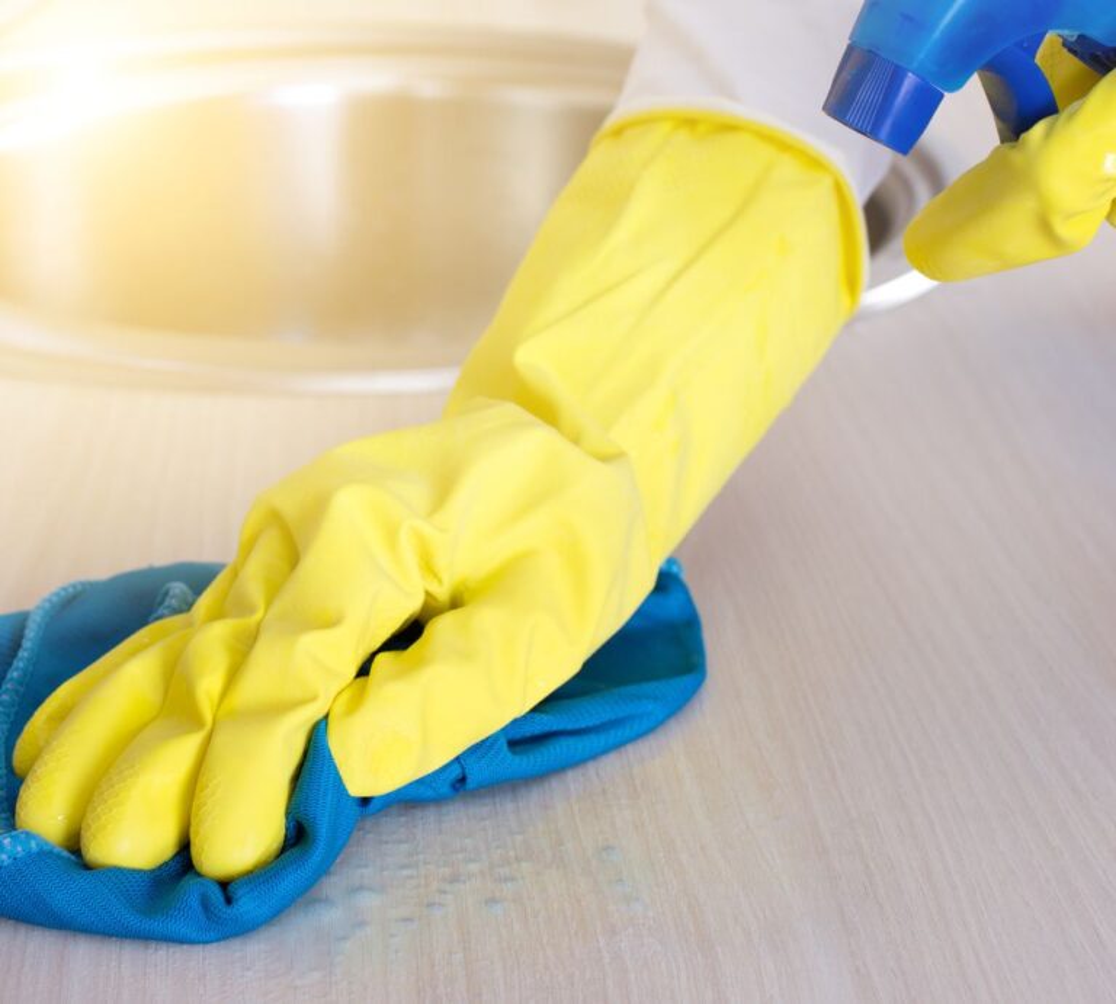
Find the distance between the blue spray nozzle at (x=882, y=99) and the camera. (Unit: inches) Number only.
Answer:
22.3
Please tell me the depth of the yellow rubber glove at (x=475, y=509) as seen from the camera. (Unit: inches) Number only.
Answer:
24.6
Does the spot at (x=443, y=584) sit beyond the 10 inches mark from the camera?
Answer:
yes
